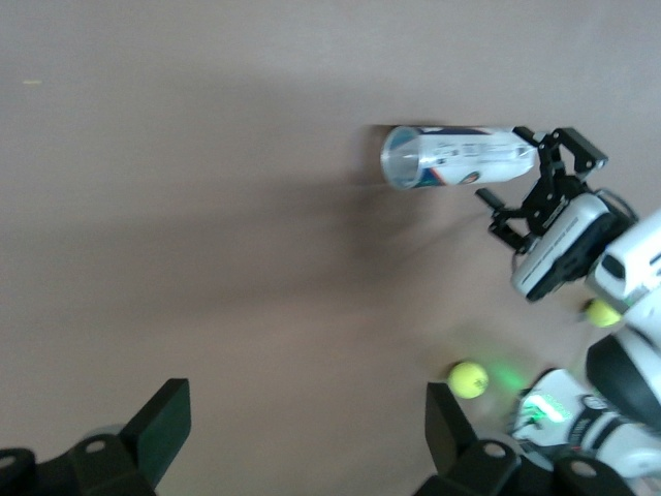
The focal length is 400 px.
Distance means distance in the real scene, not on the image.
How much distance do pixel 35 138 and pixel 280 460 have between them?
1.859ft

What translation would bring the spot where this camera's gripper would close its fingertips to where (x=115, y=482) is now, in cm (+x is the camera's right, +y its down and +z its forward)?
(-3.6, -1.3, -8.0)

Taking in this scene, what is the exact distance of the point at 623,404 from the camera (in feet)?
1.249

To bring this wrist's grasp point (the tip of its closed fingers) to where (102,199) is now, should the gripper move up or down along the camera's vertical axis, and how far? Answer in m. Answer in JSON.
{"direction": "up", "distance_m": 0.113}

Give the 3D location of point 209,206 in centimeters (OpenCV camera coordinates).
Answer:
(-13.5, -5.0, 43.5)

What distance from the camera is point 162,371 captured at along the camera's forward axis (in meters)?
0.486

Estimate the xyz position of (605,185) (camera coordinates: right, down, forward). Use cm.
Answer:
(54.7, -13.5, 79.8)

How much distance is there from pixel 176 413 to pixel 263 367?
436 millimetres

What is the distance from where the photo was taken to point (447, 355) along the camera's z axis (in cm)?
76.7

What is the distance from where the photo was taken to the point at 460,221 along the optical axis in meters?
0.634

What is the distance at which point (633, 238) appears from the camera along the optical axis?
364 mm

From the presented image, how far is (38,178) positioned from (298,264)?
0.938 feet

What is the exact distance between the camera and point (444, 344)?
0.745 metres

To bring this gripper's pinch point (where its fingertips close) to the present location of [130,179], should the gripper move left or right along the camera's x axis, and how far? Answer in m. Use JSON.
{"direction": "left", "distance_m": 0.187}

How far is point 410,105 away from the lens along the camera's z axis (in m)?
0.507

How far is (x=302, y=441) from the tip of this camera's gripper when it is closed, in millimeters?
560

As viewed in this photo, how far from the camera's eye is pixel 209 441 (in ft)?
1.856

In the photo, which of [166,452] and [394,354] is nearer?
[166,452]

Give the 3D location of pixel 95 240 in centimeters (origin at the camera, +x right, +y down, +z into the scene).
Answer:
(-23.6, -1.2, 39.4)

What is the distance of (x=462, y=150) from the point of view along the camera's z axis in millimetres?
479

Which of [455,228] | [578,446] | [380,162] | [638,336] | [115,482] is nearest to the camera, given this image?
[115,482]

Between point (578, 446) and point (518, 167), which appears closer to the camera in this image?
point (518, 167)

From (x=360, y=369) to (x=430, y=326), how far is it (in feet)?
0.480

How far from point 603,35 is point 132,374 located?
0.834 meters

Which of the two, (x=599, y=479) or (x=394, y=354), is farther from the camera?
(x=394, y=354)

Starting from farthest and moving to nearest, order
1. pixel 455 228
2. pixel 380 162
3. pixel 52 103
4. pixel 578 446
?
pixel 578 446 → pixel 455 228 → pixel 380 162 → pixel 52 103

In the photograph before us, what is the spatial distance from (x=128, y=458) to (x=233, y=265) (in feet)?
1.264
